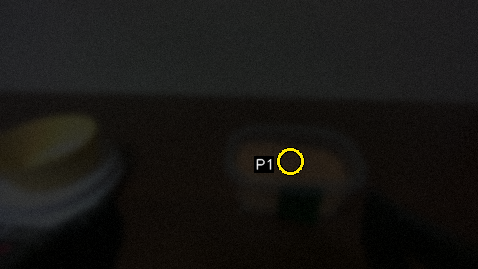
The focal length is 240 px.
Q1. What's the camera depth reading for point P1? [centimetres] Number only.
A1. 30.3

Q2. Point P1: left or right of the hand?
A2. right

